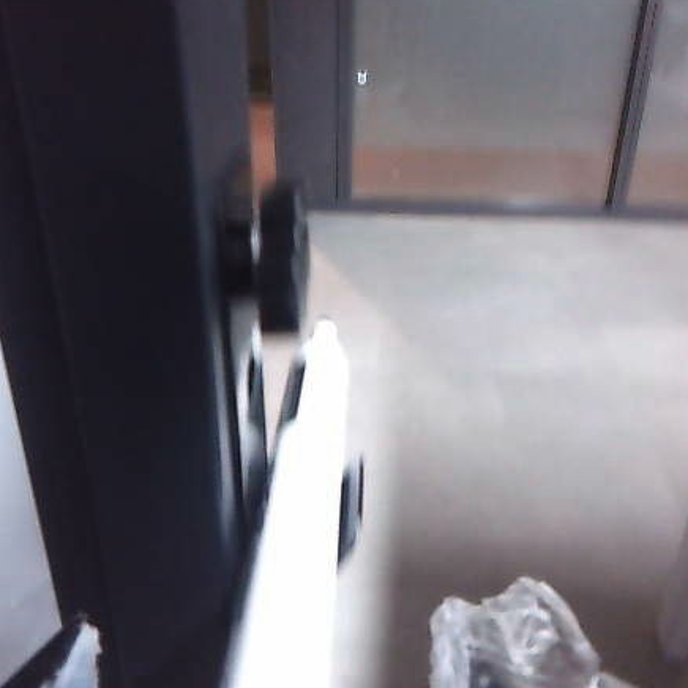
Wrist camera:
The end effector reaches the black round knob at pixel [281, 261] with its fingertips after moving 0.001 metres to the right, 0.039 metres up and 0.030 metres forward.
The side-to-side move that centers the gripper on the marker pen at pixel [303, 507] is 0.003 metres to the right.
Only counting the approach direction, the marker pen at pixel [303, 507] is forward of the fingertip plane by 0.031 metres.
